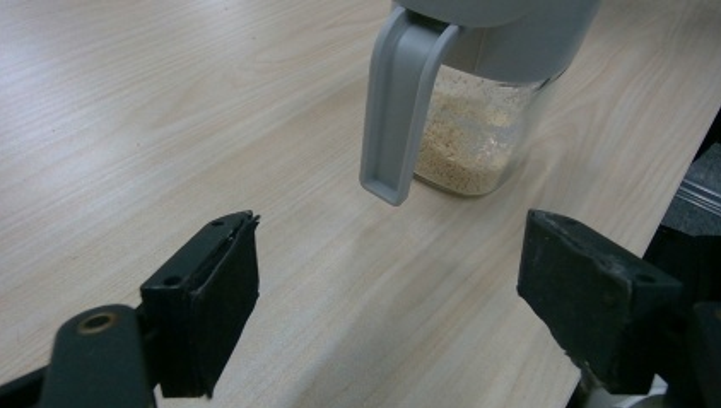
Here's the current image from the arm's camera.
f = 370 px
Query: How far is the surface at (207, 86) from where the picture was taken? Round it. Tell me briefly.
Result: About 25 centimetres.
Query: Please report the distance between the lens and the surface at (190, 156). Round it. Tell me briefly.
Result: It's 20 centimetres away.
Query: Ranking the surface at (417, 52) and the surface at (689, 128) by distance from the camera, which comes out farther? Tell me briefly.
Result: It's the surface at (689, 128).
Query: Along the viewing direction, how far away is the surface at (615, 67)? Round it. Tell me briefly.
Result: The surface at (615, 67) sits about 28 centimetres away.
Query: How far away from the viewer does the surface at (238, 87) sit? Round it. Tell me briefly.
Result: It's 24 centimetres away.
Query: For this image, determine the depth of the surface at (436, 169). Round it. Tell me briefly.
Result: Maybe 18 centimetres.
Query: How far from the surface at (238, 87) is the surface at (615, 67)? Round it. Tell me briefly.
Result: Estimated: 28 centimetres.
